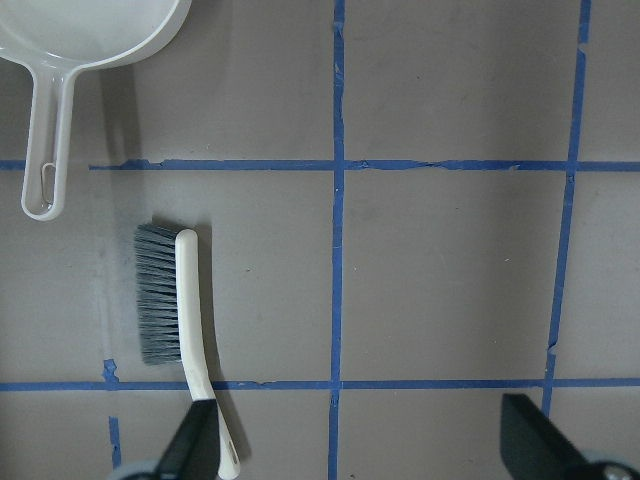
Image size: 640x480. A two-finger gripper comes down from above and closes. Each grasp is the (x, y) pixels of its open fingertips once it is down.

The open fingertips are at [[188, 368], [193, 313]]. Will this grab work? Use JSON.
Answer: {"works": false, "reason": "too_narrow"}

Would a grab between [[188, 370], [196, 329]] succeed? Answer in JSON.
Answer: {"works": false, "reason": "too_narrow"}

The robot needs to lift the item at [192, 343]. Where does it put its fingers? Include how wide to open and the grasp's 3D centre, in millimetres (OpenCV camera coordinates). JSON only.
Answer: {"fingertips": [[170, 316], [208, 313]], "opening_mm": 39, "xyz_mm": [-139, 79, 489]}

